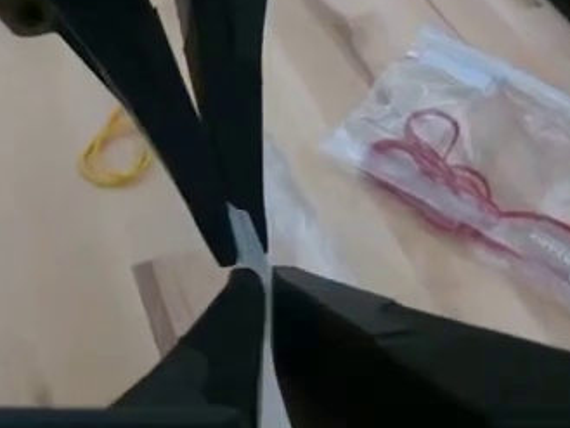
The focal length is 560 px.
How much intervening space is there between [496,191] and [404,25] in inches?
5.44

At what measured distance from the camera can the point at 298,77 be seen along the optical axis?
0.344 meters

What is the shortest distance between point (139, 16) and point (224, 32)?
1.6 cm

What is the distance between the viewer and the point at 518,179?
33.7cm

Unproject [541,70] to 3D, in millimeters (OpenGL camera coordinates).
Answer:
(170, 97, -397)

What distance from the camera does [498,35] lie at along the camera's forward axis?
40.9 cm

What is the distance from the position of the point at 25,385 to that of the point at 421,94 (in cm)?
27.6

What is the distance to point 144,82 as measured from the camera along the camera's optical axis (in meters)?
0.104

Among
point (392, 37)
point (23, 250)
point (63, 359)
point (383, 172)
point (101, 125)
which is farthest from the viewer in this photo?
point (392, 37)

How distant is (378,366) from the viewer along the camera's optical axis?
6.7 centimetres

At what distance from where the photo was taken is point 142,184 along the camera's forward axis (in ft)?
0.915

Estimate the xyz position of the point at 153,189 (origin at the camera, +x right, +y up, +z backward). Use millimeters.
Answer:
(-67, 12, -279)

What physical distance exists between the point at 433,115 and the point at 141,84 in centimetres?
27.5

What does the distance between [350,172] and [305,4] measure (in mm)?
142

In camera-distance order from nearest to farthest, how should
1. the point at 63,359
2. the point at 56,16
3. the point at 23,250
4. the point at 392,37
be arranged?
the point at 56,16
the point at 63,359
the point at 23,250
the point at 392,37

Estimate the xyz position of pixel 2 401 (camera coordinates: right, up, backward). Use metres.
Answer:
(-0.112, -0.074, -0.211)

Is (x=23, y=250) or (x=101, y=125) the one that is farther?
(x=101, y=125)

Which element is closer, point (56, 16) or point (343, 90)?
point (56, 16)

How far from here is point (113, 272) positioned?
9.87 inches

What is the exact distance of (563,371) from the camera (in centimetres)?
5.5

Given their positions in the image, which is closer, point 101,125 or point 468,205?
point 101,125

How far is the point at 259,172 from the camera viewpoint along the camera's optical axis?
0.375 ft

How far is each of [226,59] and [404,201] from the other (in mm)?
218
